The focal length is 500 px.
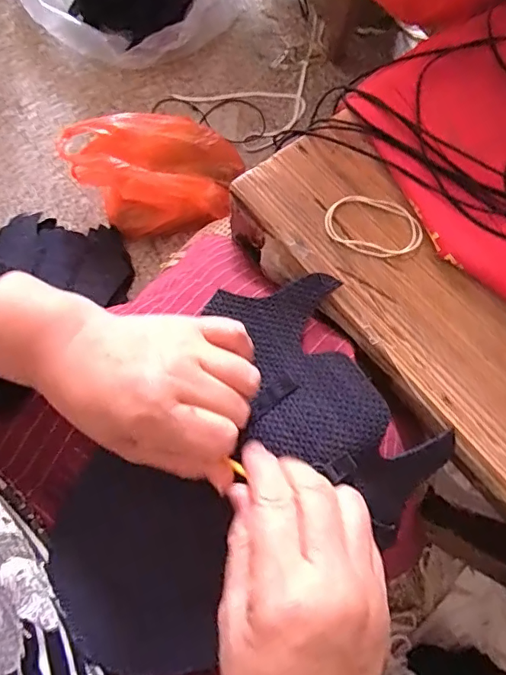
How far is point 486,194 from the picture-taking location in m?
0.36

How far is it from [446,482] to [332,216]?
33.2cm

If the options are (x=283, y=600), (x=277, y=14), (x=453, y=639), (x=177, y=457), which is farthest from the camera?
(x=277, y=14)

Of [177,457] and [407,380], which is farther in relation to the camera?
[407,380]

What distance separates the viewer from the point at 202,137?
2.603 feet

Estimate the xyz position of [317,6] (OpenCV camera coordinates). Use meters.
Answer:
(0.132, -0.684, 0.927)

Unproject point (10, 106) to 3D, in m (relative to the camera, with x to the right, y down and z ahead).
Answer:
(-0.443, -0.427, 0.873)

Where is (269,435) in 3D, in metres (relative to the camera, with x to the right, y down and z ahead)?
(0.011, 0.059, 0.332)

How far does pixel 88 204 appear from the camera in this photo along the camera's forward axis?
2.770ft

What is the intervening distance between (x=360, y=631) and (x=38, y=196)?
2.706 feet

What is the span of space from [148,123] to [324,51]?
417mm

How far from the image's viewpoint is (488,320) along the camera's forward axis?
1.124ft

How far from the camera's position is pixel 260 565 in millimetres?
247

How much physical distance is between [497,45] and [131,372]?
1.247 feet

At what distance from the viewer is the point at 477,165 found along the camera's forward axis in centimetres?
36.1

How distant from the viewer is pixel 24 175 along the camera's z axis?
850 millimetres

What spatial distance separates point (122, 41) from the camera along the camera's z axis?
2.821 feet

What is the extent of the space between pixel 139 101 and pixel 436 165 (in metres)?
0.71

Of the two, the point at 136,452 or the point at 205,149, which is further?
the point at 205,149

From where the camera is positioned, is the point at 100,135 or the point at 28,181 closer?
the point at 100,135

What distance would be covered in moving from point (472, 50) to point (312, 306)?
25.7cm

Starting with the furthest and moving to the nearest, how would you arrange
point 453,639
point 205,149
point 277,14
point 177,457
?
point 277,14 > point 205,149 > point 453,639 > point 177,457

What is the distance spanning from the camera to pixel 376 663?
9.99 inches
